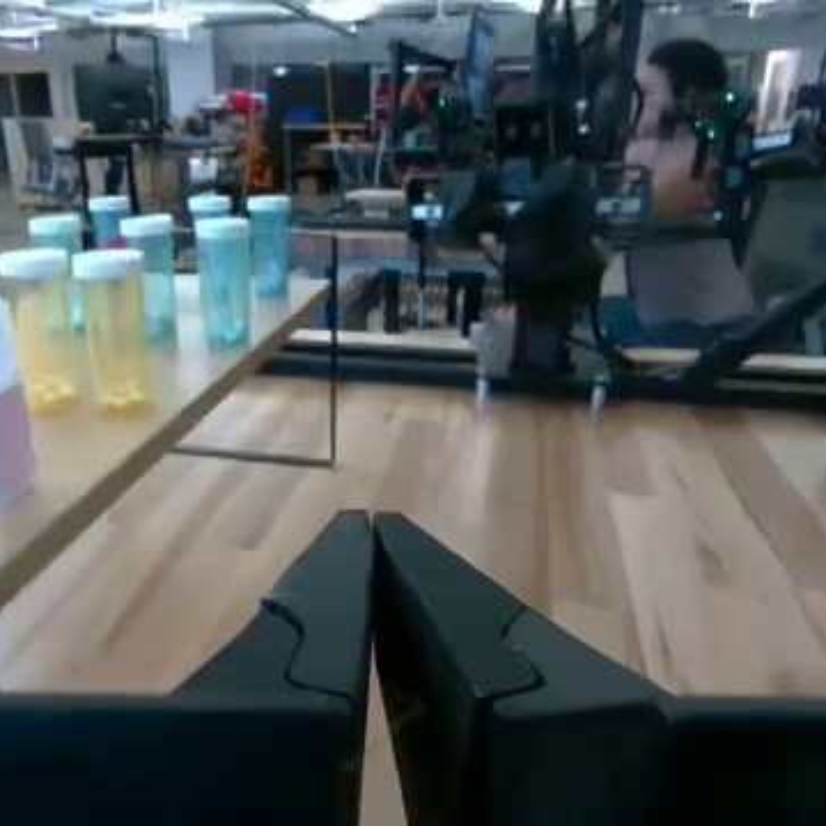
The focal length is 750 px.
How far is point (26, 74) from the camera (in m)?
4.34
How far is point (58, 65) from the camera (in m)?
4.37
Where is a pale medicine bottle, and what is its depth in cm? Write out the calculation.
Pixel: (30, 271)
Endpoints: (32, 251), (46, 411)
Size in pixels = √((46 - 32)² + (411 - 251)²) = 161 px
True size ≈ 6.3 cm
Depth = focal length · true size / size in pixels = 750 · 6.3 / 161 = 29.3 cm
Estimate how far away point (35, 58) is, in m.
4.34
